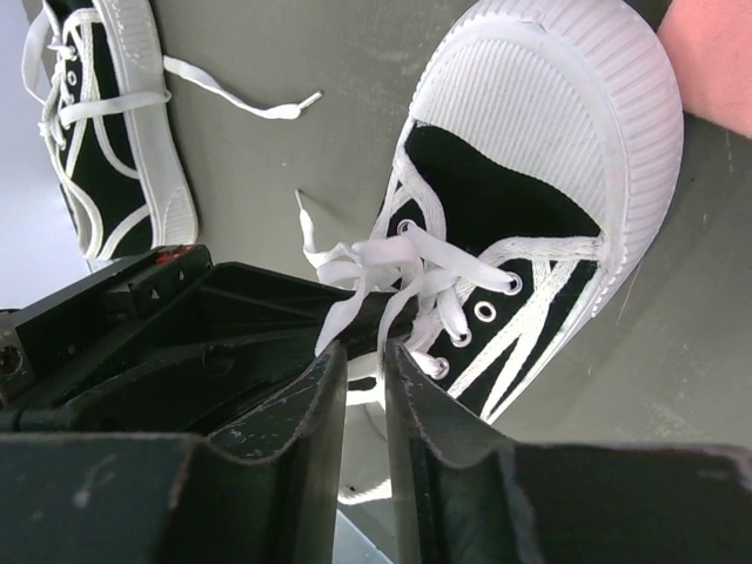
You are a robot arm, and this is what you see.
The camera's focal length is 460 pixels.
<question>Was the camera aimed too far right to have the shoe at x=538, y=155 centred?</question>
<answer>no</answer>
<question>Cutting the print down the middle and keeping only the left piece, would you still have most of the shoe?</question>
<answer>no</answer>
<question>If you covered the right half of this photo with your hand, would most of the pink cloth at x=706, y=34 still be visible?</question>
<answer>no</answer>
